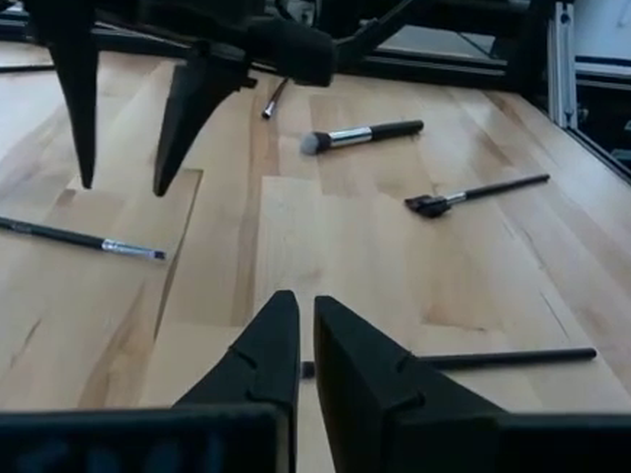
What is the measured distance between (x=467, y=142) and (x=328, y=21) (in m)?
0.536

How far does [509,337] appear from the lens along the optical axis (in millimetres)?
252

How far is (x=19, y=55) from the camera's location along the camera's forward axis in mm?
495

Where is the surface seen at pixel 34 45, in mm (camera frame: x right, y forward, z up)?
(-339, 528, 230)

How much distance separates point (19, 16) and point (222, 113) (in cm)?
35.5

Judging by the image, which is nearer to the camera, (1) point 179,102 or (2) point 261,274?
(1) point 179,102

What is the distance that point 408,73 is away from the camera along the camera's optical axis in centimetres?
59.9

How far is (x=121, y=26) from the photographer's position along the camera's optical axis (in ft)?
0.702

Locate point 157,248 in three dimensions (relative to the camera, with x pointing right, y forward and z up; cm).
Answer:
(-9.2, 26.4, -0.7)

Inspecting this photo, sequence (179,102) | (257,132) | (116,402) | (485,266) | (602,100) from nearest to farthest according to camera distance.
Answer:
(116,402)
(179,102)
(485,266)
(257,132)
(602,100)

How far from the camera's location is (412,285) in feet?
0.898

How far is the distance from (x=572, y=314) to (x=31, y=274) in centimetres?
29.3

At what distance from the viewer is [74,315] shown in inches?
8.42

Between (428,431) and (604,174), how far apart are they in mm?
469

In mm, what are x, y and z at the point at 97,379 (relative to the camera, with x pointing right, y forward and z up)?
(-91, 189, -60)

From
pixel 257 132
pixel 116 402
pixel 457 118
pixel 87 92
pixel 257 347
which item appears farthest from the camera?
pixel 457 118

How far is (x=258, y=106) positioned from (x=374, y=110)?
0.122m

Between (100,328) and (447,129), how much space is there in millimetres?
386

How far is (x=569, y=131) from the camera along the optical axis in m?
0.528

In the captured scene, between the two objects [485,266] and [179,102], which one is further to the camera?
[485,266]

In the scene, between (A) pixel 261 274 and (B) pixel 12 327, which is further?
(A) pixel 261 274

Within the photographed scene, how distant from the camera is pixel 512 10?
0.848 m

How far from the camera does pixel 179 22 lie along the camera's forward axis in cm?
21.5
